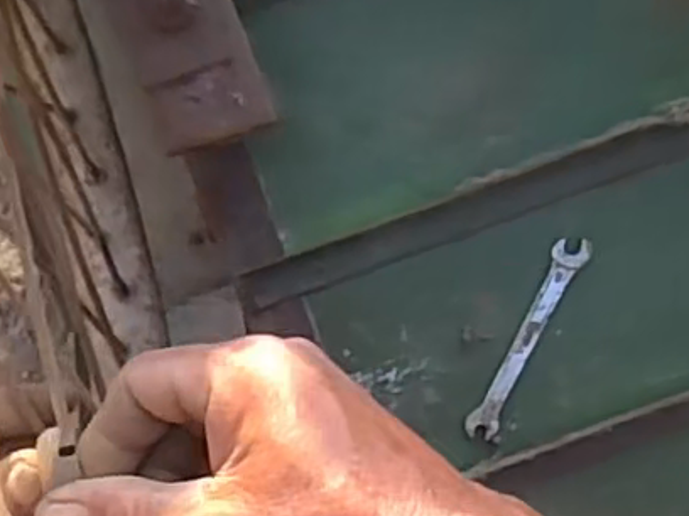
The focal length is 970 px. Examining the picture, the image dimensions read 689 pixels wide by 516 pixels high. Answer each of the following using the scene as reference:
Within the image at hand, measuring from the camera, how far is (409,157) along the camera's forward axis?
1.498ft

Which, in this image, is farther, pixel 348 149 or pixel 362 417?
pixel 348 149

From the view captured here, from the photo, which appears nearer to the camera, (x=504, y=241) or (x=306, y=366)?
(x=306, y=366)

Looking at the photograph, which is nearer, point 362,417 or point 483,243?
point 362,417

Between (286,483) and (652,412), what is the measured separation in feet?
0.728

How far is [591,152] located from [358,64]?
0.114 m

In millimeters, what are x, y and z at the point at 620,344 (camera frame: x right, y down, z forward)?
(134, 41, 456)

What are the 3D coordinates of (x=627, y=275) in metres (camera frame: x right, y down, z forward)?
(0.135, 0.008, 0.452)

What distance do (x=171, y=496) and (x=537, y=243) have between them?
0.727ft

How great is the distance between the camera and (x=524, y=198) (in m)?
0.450

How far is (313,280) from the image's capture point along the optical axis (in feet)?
1.501

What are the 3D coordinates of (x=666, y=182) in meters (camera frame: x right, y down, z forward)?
(0.153, -0.036, 0.453)

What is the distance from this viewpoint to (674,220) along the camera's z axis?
0.455 meters

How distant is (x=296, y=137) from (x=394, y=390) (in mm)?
125

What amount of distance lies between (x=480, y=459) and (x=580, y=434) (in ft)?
0.159

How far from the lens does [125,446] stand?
318 mm

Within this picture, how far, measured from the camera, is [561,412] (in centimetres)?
45.3

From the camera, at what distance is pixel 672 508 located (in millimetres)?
447

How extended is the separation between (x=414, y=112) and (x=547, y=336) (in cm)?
12.1

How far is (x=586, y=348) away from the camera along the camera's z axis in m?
0.452

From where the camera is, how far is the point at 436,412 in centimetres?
45.2
